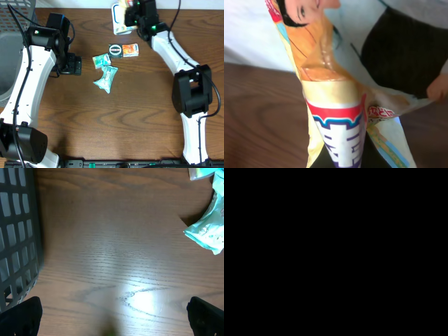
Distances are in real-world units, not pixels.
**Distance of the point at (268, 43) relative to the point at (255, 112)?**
about 13.7cm

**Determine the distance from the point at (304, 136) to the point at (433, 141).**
about 19.8cm

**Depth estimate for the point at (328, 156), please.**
about 6.1cm

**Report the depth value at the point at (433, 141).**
about 20.6cm

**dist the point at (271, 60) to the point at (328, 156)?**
about 31.4cm

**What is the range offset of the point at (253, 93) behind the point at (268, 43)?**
about 5.2cm

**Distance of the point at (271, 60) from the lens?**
about 33.3cm

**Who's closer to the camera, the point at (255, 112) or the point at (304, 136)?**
the point at (304, 136)

